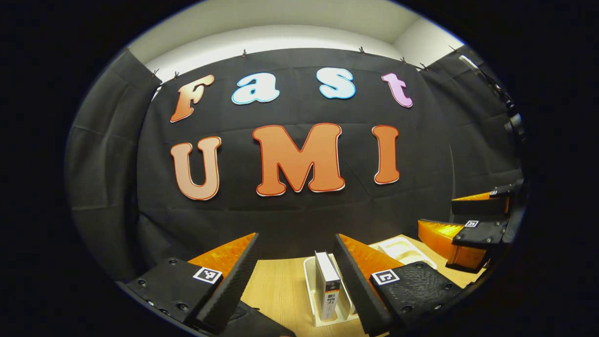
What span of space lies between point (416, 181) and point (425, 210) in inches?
7.06

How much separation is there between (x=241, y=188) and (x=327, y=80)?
554mm

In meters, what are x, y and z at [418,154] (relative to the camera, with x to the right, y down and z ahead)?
(0.516, -0.074, 0.530)

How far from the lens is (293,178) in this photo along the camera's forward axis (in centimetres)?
49.8

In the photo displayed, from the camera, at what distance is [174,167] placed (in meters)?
0.489

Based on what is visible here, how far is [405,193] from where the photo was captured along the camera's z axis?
1.759ft

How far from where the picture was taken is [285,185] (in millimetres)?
500

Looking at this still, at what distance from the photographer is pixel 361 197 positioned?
524 mm

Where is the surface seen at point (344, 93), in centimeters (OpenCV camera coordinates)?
(16.9, -32.0, 51.1)

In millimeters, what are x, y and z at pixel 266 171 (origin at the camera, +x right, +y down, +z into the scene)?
(-107, 10, 496)

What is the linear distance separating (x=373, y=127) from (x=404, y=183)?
0.282 metres

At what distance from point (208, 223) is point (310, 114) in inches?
23.65

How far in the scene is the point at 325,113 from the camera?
510mm

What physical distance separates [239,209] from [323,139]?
0.401 metres

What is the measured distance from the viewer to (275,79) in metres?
0.502

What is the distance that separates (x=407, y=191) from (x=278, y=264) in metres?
0.610

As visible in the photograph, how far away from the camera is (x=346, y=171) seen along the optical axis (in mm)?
518

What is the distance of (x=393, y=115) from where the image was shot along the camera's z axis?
1.734 ft
